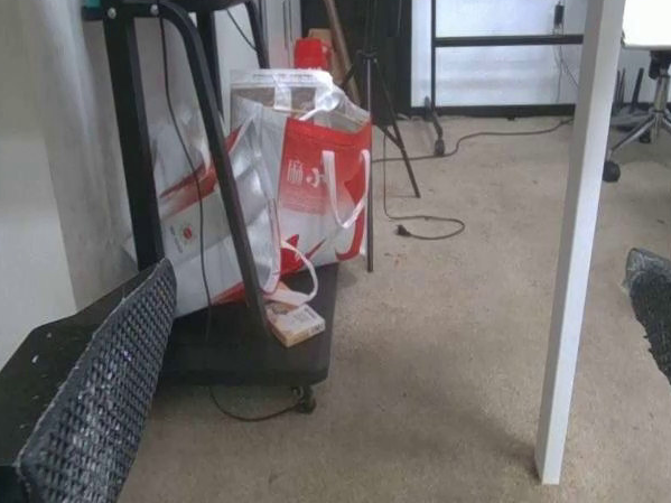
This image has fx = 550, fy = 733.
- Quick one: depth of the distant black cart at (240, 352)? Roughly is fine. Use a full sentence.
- The distance between the lens and the distant black cart at (240, 352) is 105 centimeters.
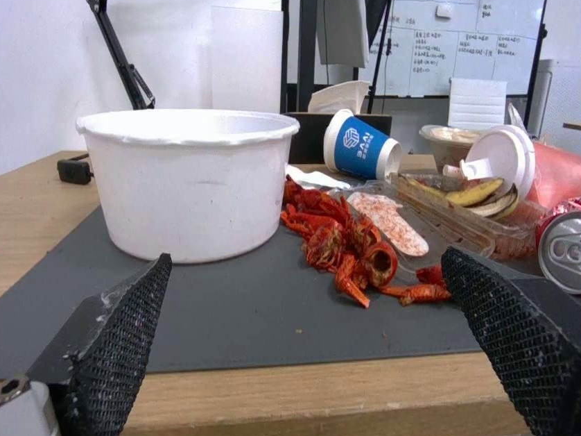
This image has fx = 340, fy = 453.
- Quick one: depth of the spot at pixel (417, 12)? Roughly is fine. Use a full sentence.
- The distance between the lens and the spot at pixel (417, 12) is 251 centimeters.
